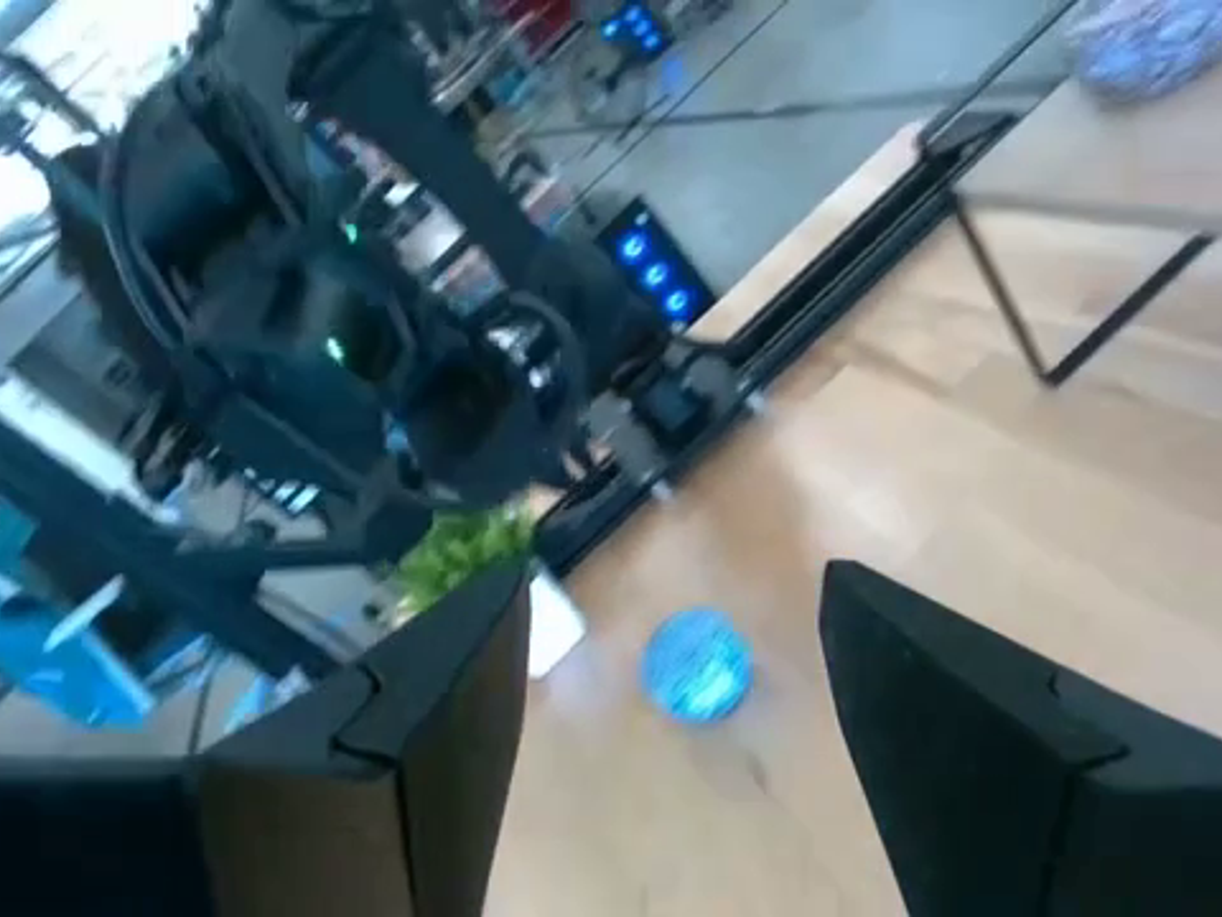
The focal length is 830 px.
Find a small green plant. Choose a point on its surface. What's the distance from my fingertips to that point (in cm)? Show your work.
Where the fingertips would meet: at (687, 593), depth ≈ 10.9 cm
Small green plant: at (472, 538), depth ≈ 57.3 cm
Forward = object depth - fingertip depth = 57.3 - 10.9 = 46.4 cm
Right of the fingertips ≈ -10.4 cm
Down from the fingertips ≈ 4.1 cm
Distance = √(forward² + right² + down²) = √(46.4² + (-10.4)² + 4.1²) = 47.7 cm
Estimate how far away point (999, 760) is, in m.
0.07
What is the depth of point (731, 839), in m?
0.43
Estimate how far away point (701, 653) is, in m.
0.47
